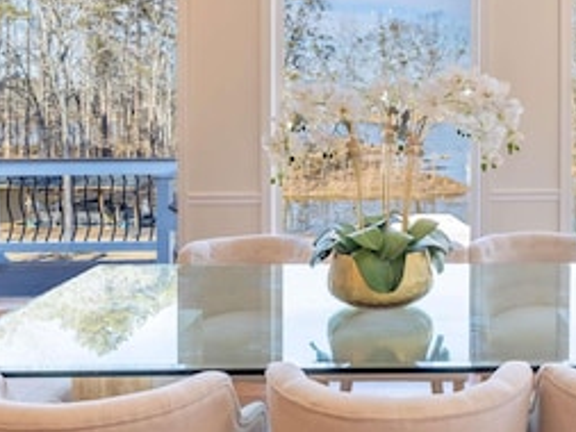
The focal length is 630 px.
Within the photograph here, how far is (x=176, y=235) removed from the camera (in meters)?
3.89

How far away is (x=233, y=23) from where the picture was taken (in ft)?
11.5

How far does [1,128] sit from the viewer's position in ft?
13.2

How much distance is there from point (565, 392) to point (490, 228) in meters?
2.31

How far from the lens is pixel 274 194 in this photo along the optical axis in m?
3.67

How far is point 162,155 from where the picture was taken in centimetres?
388

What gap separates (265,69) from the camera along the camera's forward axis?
3514 millimetres

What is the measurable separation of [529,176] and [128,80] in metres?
2.35

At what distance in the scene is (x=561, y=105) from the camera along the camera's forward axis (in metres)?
3.25

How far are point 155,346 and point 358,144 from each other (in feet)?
2.56

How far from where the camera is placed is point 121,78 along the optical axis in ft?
12.6

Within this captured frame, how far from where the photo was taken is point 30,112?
13.0 feet

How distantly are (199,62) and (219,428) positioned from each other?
251 cm

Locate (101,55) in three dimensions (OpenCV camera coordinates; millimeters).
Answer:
(-1030, -940, 3827)

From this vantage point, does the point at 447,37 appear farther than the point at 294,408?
Yes

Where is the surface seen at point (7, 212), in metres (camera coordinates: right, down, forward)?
(-1.56, -0.06, 4.13)

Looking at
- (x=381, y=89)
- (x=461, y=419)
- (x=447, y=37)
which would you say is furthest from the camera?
(x=447, y=37)

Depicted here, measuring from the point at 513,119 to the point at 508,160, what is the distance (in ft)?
5.50

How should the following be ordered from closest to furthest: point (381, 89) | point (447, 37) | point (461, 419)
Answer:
point (461, 419) → point (381, 89) → point (447, 37)

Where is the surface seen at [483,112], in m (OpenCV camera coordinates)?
(0.56, -0.30, 1.73)

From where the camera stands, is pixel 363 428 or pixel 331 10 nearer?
pixel 363 428

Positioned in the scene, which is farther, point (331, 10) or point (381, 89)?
point (331, 10)

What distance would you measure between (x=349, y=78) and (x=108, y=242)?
1.74 metres
